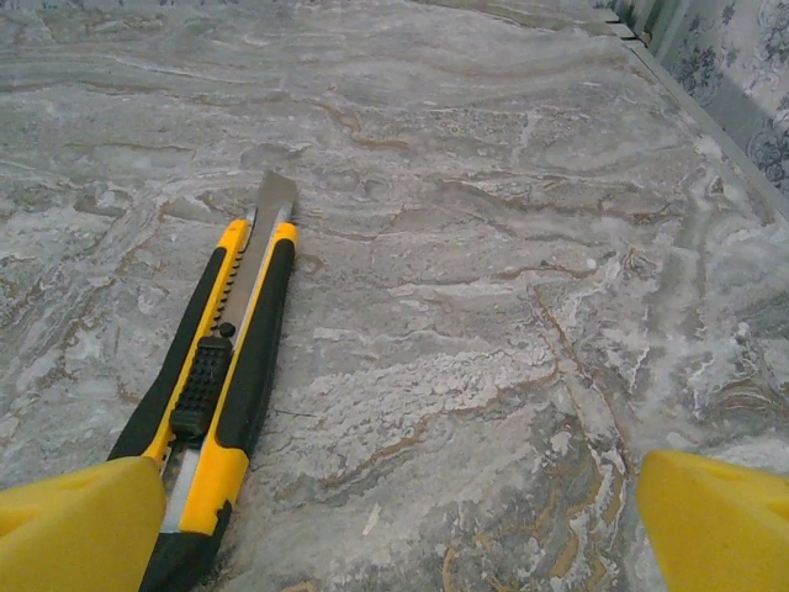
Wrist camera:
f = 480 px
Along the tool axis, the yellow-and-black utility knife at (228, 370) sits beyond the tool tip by 6 centimeters.
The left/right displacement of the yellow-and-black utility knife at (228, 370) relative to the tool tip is 6 centimeters to the left.
